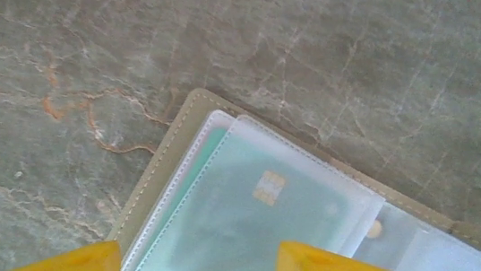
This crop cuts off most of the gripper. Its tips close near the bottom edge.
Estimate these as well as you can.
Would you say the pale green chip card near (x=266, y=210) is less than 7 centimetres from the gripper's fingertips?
yes
